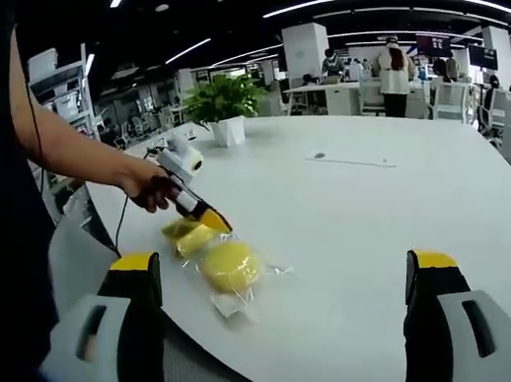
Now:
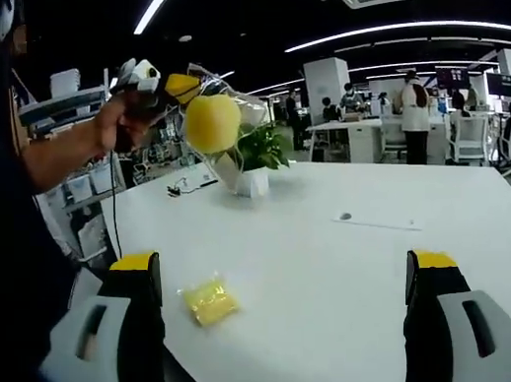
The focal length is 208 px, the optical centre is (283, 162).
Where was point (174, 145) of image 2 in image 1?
[152, 116]
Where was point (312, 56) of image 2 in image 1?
[290, 22]
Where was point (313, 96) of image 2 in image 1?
[291, 61]
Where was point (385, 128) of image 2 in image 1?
[363, 90]
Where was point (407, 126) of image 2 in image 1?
[386, 89]
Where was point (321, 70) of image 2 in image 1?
[299, 35]
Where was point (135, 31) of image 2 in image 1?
[111, 5]
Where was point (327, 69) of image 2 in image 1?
[305, 34]
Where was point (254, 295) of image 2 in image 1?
hidden
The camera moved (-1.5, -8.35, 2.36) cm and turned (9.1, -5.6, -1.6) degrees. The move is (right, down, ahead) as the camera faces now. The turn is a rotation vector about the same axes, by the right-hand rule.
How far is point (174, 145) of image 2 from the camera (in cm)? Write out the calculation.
Same point in image 1: (152, 116)
Lens distortion: too large to triangulate
Estimated depth ≈ 569.5 cm
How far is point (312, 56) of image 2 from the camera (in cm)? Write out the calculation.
Same point in image 1: (290, 22)
Lens distortion: too large to triangulate
Estimated depth ≈ 538.6 cm
